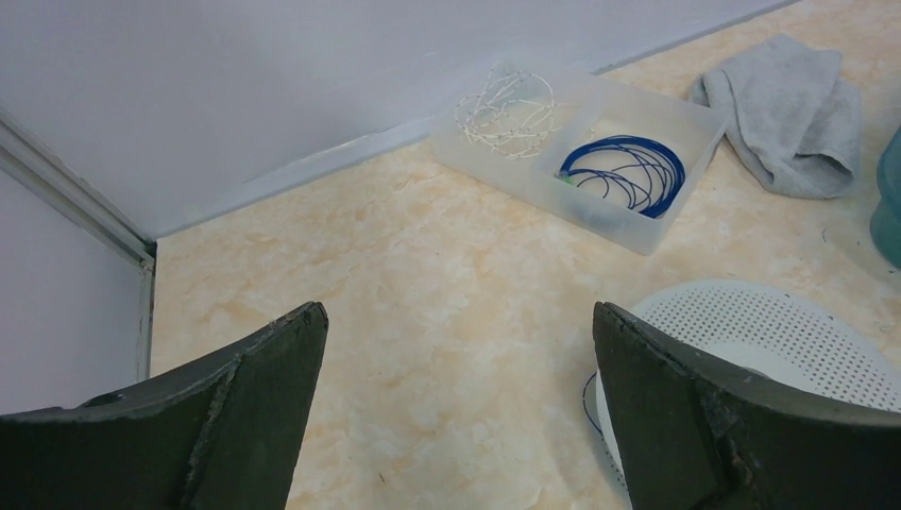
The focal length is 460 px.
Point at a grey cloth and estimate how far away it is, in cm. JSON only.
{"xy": [783, 96], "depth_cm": 49.6}
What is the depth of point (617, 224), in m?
0.455
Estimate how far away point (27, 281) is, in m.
0.446
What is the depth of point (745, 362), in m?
0.324
